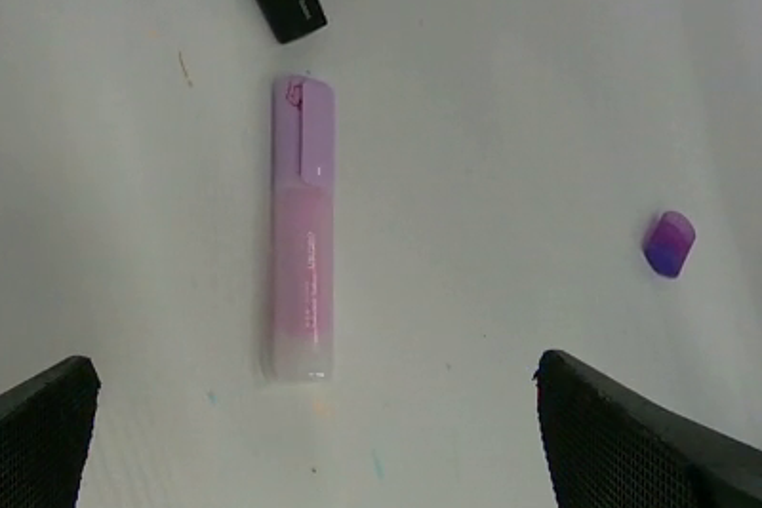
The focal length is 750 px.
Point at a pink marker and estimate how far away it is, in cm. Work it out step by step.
Position in the image: (301, 227)
Edge pixels: (301, 379), (304, 77)
Size in the image = sqrt((304 - 301)^2 + (379 - 77)^2) = 302 px
Physical size ≈ 11.4 cm
Distance = focal length * physical size / size in the image = 750 * 11.4 / 302 = 28.3 cm
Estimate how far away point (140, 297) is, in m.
0.253
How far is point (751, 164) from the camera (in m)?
0.515
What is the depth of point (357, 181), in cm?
31.1
